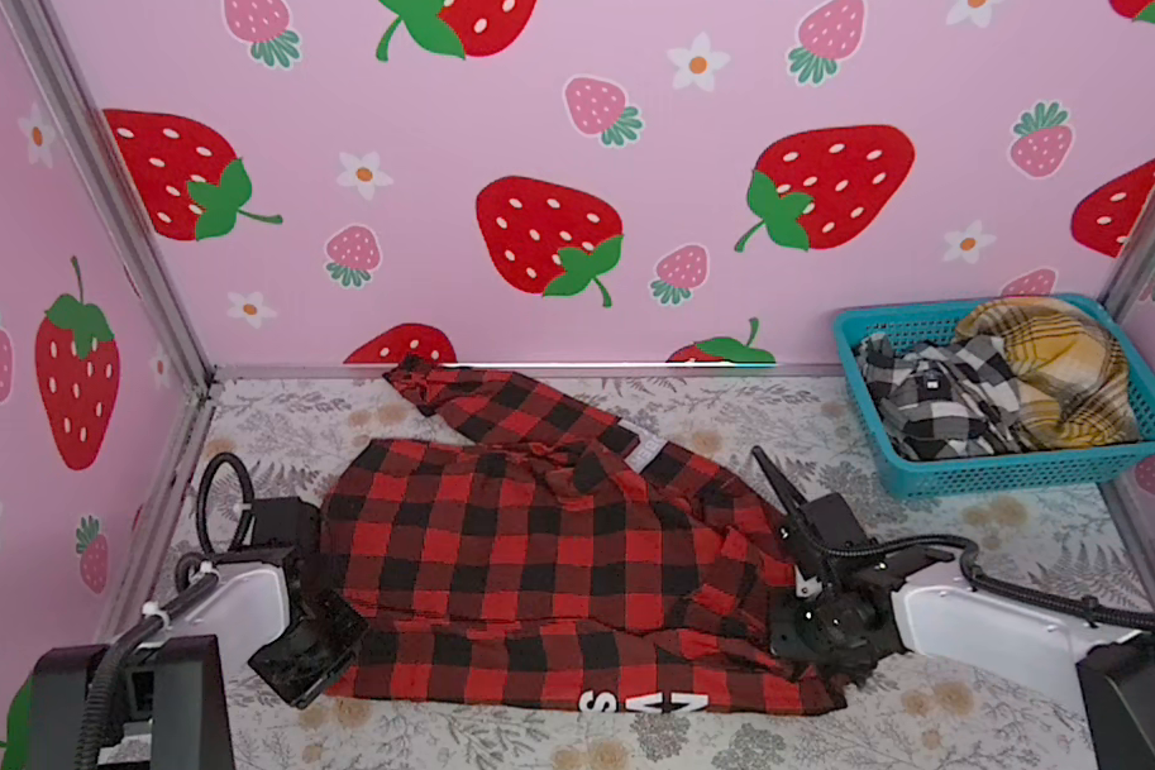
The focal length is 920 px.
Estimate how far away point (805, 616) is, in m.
0.819
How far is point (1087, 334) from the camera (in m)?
1.095
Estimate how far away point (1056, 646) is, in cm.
54.3
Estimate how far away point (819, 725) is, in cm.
92.2
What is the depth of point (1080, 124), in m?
1.006
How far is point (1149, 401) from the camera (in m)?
1.080
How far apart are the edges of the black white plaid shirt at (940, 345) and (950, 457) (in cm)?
16.3
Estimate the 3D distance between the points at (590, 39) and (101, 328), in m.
0.634
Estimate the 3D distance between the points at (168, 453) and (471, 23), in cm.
67.3
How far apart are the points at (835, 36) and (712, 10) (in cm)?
12.8
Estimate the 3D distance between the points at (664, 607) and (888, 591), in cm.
34.4
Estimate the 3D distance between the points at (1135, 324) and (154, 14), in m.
1.166
